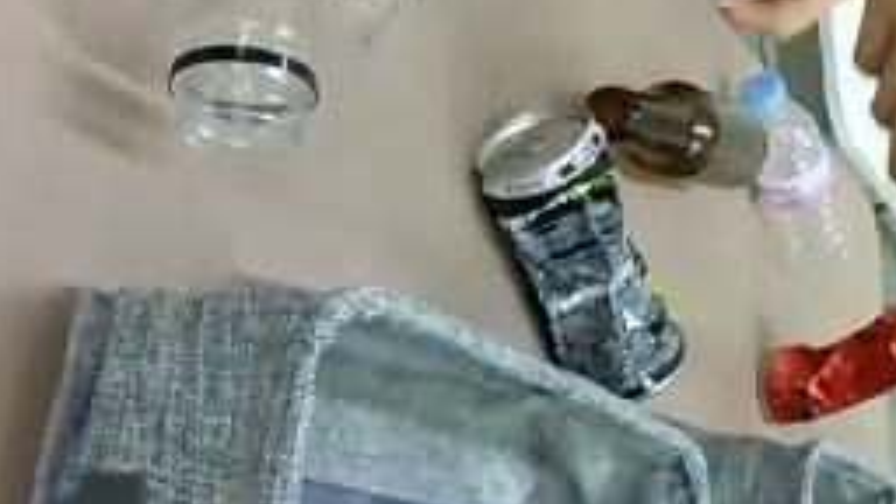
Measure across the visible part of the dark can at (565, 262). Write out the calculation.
Physical size ≈ 4.8 cm
Opposite edges: (522, 279), (627, 238)
Apparent size = √((627 - 522)² + (279 - 238)²) = 113 px
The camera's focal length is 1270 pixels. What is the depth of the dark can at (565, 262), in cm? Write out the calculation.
Depth = focal length · physical size / apparent size = 1270 · 4.8 / 113 = 53.9 cm
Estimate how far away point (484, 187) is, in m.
0.529
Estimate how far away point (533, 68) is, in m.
0.591
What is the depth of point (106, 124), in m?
0.355
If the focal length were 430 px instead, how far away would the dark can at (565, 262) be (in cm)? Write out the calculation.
Depth = focal length · physical size / apparent size = 430 · 4.8 / 113 = 18.3 cm
